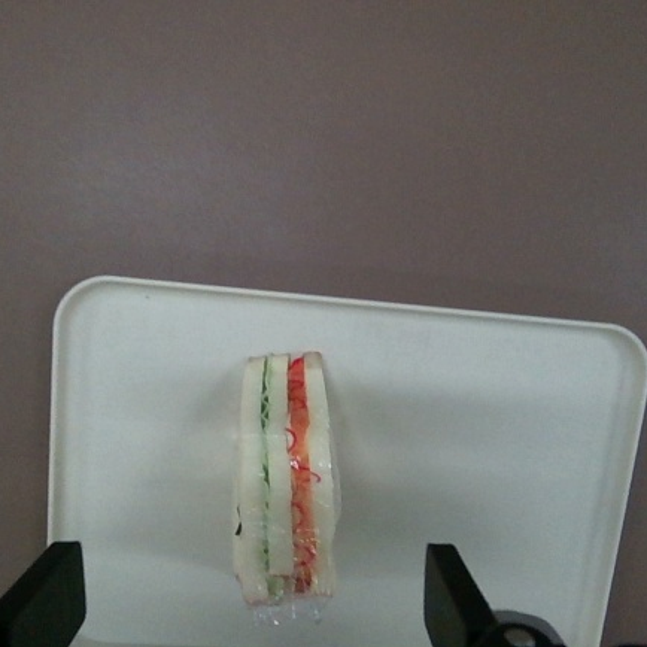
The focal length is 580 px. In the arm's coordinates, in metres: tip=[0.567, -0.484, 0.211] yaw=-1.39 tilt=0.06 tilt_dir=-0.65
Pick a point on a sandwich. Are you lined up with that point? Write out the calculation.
Sandwich: pixel (286, 474)
Where the gripper would land: (267, 421)
Offset right in the image ~ 0.011 m
Offset up in the image ~ -0.024 m
Image right, in the arm's axes = (cos(yaw), sin(yaw)) = (cos(-1.39), sin(-1.39)) = (0.180, -0.984)
Image up, in the arm's axes = (-sin(yaw), cos(yaw)) = (0.984, 0.180)
Move = offset right * image right + offset up * image up = 0.011 * (0.180, -0.984) + (-0.024) * (0.984, 0.180) = (-0.022, -0.015) m
Target = tip + move = (0.567, -0.484) + (-0.022, -0.015) = (0.545, -0.499) m
Length of the move = sqrt((-0.022)**2 + (-0.015)**2) = 0.027 m
Lined up (within 0.02 m)? 0.027 >= 0.02, so no
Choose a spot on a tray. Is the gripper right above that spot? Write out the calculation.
Tray: pixel (491, 447)
Where the gripper would land: (267, 421)
Offset right in the image ~ 0.145 m
Offset up in the image ~ -0.031 m
Image right, in the arm's axes = (cos(yaw), sin(yaw)) = (cos(-1.39), sin(-1.39)) = (0.180, -0.984)
Image up, in the arm's axes = (-sin(yaw), cos(yaw)) = (0.984, 0.180)
Move = offset right * image right + offset up * image up = 0.145 * (0.180, -0.984) + (-0.031) * (0.984, 0.180) = (-0.004, -0.148) m
Target = tip + move = (0.567, -0.484) + (-0.004, -0.148) = (0.563, -0.632) m
Length of the move = sqrt((-0.004)**2 + (-0.148)**2) = 0.148 m
Lined up (within 0.02 m)? 0.148 >= 0.02, so no
